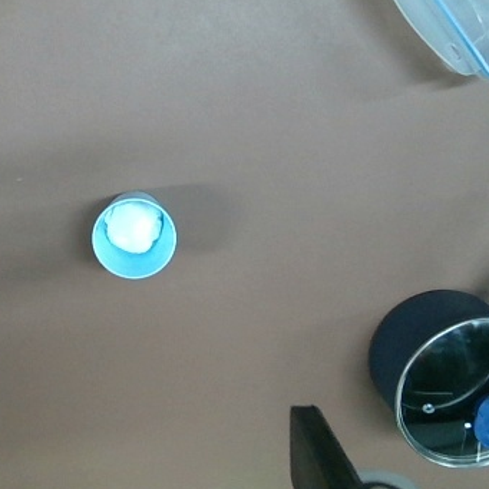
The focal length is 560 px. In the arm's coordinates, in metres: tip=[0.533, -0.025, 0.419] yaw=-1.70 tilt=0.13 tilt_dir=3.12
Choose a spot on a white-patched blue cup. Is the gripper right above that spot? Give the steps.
White-patched blue cup: pixel (135, 238)
Where the gripper would land: (144, 172)
Error right in the picture ≈ -0.011 m
Error up in the picture ≈ -0.066 m
Picture right, in the arm's axes = (cos(yaw), sin(yaw)) = (cos(-1.70), sin(-1.70)) = (-0.129, -0.992)
Picture up, in the arm's axes = (-sin(yaw), cos(yaw)) = (0.992, -0.129)
Move = error right · picture right + error up · picture up = -0.011 · (-0.129, -0.992) + (-0.066) · (0.992, -0.129) = (-0.064, 0.019) m
Target = tip + move = (0.533, -0.025) + (-0.064, 0.019) = (0.469, -0.006) m
Distance to move = √((-0.064)² + 0.019²) = 0.067 m
Lined up (within 0.02 m)? 0.067 ≥ 0.02, so no
